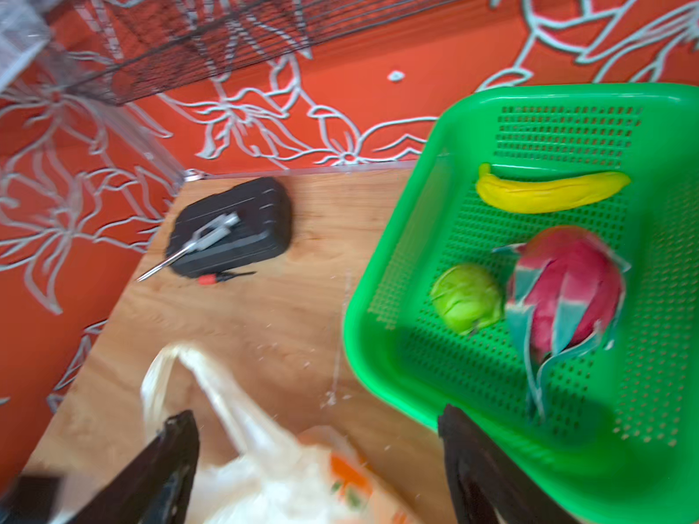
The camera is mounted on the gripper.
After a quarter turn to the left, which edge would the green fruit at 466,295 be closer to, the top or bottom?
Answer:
Top
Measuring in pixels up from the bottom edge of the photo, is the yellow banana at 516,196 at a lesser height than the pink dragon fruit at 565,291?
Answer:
No
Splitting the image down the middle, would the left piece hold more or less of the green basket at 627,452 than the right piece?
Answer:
Less
